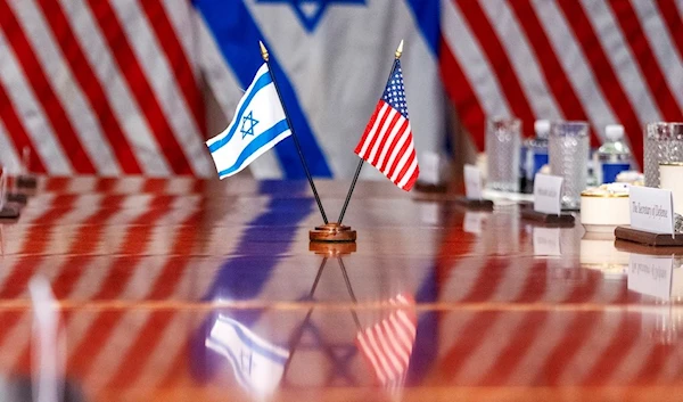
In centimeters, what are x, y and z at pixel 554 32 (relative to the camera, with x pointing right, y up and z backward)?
(91, 72, -1021)

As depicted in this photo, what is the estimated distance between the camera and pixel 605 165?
241 inches

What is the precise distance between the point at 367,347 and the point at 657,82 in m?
7.75

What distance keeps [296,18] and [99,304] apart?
6797mm

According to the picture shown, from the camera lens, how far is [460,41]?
402 inches

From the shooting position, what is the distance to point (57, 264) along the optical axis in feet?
12.7

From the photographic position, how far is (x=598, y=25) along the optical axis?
1019 centimetres

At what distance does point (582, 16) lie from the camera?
33.4ft

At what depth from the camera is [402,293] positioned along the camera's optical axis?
3328 millimetres

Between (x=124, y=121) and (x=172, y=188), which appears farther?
(x=124, y=121)

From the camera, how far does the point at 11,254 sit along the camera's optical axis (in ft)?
13.4

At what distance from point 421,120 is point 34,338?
749 centimetres

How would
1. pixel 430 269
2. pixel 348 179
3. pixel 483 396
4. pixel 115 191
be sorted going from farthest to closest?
pixel 348 179 > pixel 115 191 > pixel 430 269 > pixel 483 396

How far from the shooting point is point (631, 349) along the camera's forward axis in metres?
2.61

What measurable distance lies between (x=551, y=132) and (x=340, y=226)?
1.47 meters

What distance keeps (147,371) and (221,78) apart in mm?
7523

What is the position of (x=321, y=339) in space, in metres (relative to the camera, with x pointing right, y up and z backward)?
(-0.02, -0.16, -2.69)

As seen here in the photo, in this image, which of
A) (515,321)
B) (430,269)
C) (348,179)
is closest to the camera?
(515,321)

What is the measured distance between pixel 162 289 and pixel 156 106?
6.65 metres

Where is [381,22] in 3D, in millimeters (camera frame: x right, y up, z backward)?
(168, 744, -9920)

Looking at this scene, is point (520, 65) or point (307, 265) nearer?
point (307, 265)

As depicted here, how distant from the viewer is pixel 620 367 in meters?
2.46

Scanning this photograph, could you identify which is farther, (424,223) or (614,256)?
(424,223)
